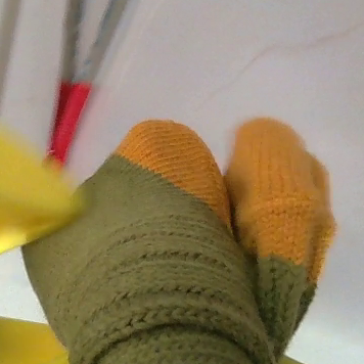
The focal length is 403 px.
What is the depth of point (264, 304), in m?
0.07
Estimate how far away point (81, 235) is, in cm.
8.7
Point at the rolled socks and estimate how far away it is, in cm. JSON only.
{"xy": [170, 326], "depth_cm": 5.3}
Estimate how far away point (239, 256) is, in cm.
6.6
